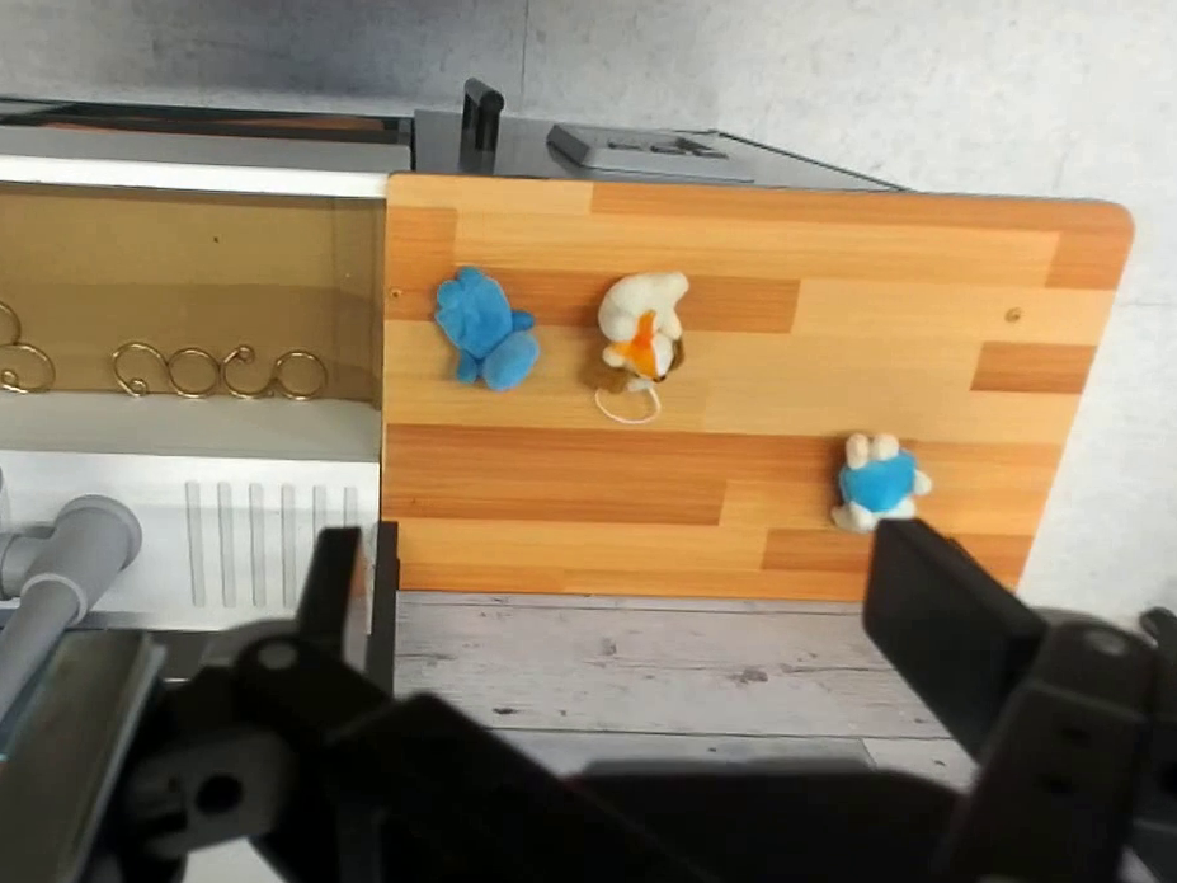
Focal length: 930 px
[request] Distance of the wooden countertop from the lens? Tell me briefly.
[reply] The depth is 52.3 centimetres.
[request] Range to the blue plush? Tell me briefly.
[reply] The depth is 49.4 centimetres.
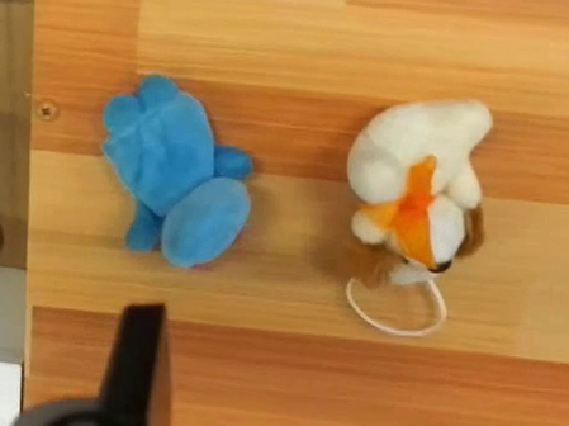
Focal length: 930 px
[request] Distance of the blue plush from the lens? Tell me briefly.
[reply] The depth is 32.3 centimetres.
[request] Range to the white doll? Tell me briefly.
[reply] The depth is 33.4 centimetres.
